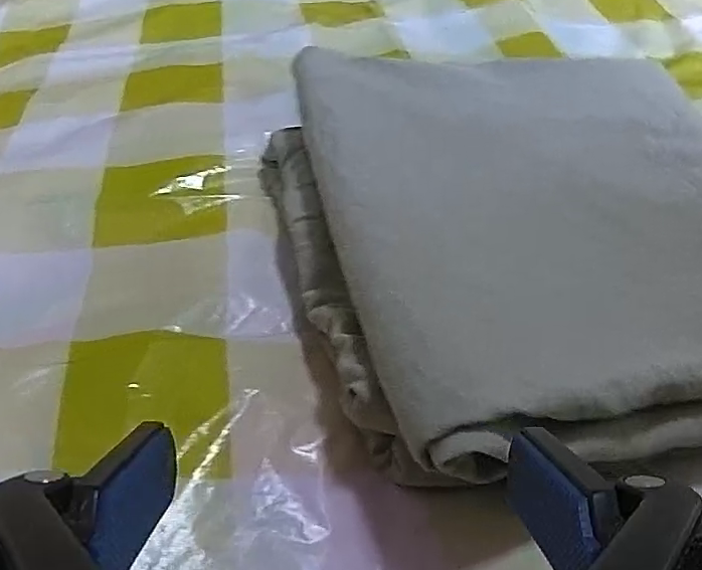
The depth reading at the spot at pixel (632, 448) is 19.4 centimetres.
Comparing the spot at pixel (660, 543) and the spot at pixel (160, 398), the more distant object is the spot at pixel (160, 398).
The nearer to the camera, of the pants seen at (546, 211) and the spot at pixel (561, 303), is the spot at pixel (561, 303).
